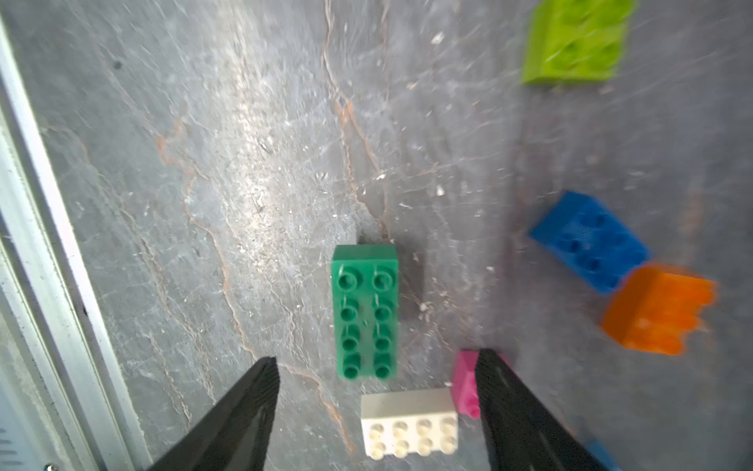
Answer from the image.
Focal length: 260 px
### If the pink square brick at (464, 376) and the orange brick at (655, 308) are sorted by x with reverse=False, which ends up last, the orange brick at (655, 308) or the pink square brick at (464, 376)?
The orange brick.

### Which direction, right or left in the image, do you nudge the lime brick at (364, 265) to move it farther from the orange brick at (655, 308)?
Left.

### From the camera's view, does the pink square brick at (464, 376) add to the count of things on the gripper's right side?
Yes.

### Scanning the photo bottom row first and moving up, which gets encountered later, the pink square brick at (464, 376) or the lime brick at (364, 265)?
The lime brick.

